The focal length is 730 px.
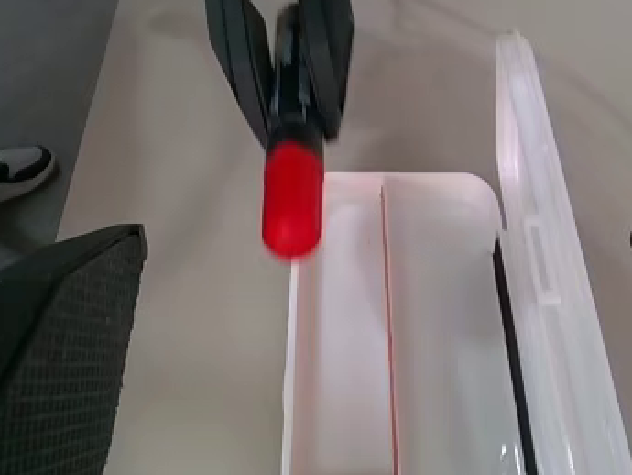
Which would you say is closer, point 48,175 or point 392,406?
point 392,406

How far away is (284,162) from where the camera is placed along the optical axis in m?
0.215

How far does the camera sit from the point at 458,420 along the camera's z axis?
0.265 metres

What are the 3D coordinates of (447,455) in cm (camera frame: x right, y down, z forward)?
(4.6, 7.6, 25.8)

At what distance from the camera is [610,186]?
1.052 feet

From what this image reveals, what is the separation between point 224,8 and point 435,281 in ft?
0.447

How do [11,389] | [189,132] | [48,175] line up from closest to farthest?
1. [11,389]
2. [189,132]
3. [48,175]

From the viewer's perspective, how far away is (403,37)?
37.8 centimetres

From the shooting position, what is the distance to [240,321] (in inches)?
11.38

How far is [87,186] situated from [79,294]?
265 mm

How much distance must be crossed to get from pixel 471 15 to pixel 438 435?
23.1 centimetres

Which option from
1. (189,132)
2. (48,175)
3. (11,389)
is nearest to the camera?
(11,389)

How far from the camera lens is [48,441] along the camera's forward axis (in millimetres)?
70

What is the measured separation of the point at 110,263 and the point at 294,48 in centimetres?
16.5

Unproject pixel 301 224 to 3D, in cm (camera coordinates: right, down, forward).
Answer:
(-0.4, -0.4, 20.6)

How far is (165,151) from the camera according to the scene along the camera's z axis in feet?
1.121

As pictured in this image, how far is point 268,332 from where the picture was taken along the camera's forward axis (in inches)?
11.29

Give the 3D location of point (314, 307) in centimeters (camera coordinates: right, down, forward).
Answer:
(-0.1, 2.7, 29.3)

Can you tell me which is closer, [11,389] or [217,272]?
[11,389]

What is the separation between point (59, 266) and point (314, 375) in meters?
0.205

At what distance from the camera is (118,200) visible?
1.068ft

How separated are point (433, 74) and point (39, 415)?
322 millimetres
